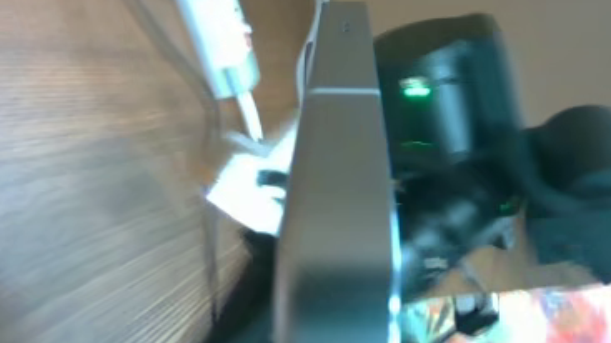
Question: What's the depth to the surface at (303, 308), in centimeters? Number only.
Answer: 6

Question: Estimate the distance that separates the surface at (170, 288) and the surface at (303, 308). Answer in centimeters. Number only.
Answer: 36

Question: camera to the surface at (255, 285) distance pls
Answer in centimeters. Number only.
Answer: 25

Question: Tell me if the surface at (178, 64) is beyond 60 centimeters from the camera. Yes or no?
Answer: No.

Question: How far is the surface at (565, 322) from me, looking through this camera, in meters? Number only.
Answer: 2.37

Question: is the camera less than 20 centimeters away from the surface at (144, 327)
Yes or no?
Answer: No.

